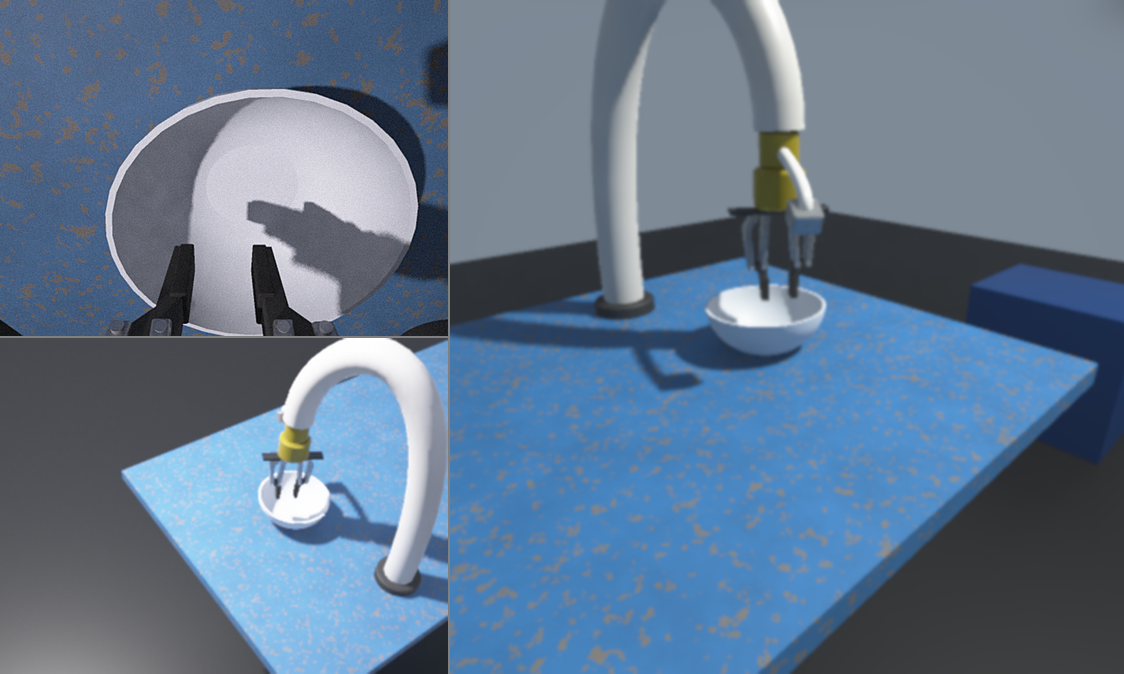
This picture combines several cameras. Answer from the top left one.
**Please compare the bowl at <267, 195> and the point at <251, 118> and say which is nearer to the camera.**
Looks like the point at <251, 118>.

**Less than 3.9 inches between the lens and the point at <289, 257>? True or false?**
False.

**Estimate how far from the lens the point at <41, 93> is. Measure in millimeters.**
That's 174 millimeters.

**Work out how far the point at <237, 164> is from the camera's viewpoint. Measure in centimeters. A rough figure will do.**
The depth is 19 centimeters.

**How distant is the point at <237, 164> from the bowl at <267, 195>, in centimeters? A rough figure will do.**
That's roughly 3 centimeters.

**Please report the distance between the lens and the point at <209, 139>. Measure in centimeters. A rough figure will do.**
Maybe 18 centimeters.

